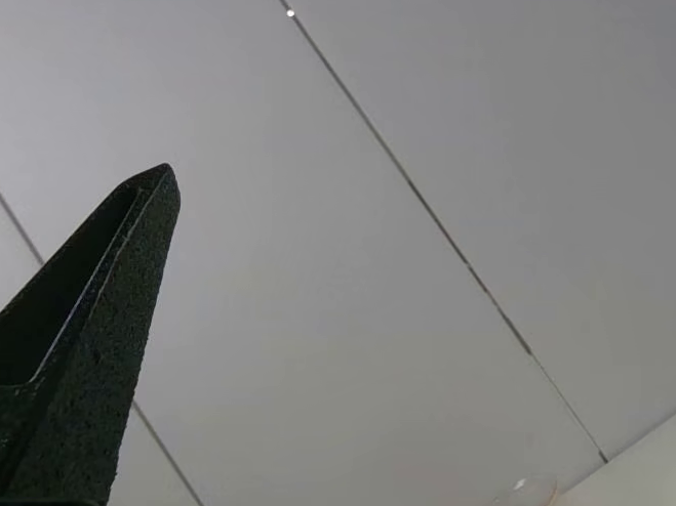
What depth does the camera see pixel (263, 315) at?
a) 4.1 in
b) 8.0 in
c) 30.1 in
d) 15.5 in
c)
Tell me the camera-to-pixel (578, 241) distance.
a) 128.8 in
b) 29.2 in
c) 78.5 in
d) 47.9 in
b)
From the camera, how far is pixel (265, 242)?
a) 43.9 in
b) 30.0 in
b)
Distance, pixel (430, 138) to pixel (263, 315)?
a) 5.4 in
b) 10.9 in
b)
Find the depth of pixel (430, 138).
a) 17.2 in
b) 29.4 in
b)
